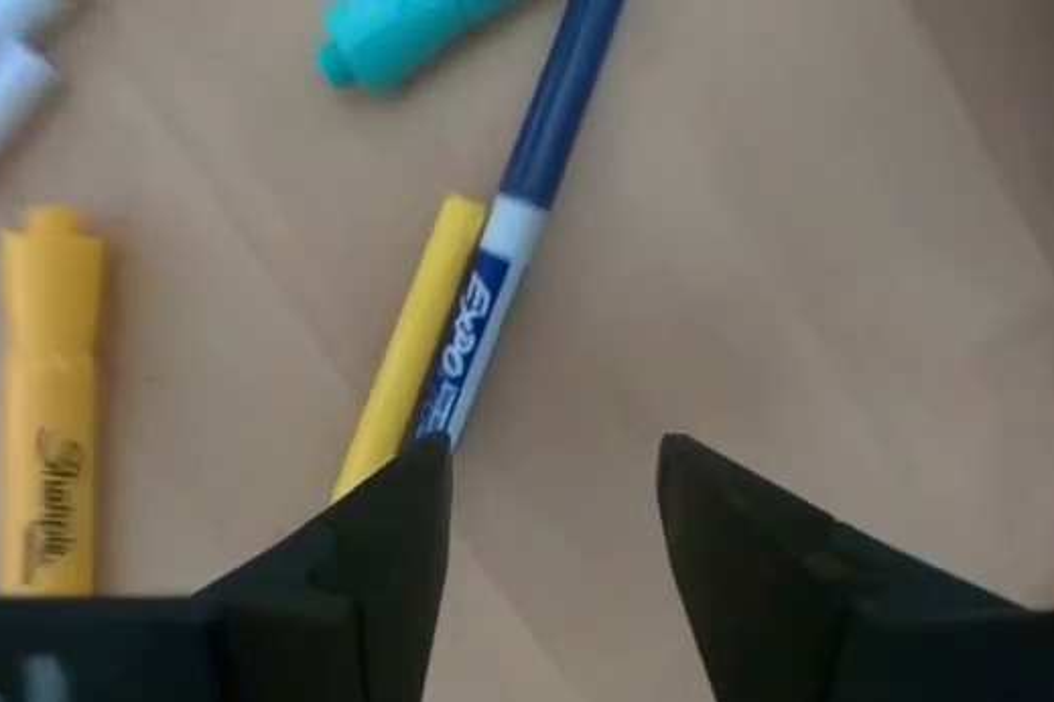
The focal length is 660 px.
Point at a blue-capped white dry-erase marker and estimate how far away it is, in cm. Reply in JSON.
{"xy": [543, 151], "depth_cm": 13.0}
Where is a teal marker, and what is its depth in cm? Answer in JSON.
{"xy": [388, 33], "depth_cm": 12.1}
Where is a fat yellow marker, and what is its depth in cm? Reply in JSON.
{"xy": [55, 264], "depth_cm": 13.2}
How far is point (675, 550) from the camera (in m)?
0.098
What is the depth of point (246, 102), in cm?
13.8
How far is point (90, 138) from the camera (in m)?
0.140
